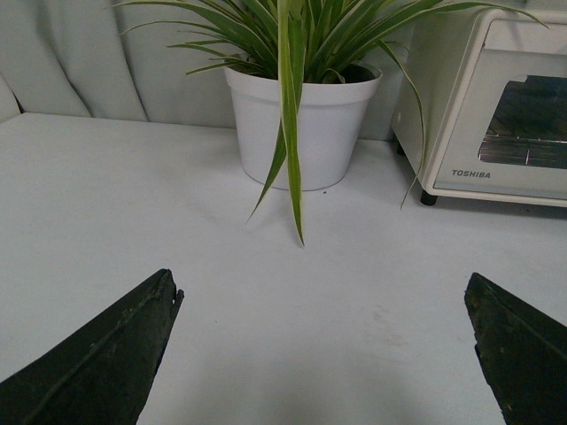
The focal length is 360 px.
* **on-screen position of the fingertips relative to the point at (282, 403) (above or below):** above
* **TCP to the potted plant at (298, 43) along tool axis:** 258 mm
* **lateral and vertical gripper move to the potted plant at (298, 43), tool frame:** 4 mm right and 48 mm up
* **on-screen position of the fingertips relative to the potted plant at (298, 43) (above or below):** below
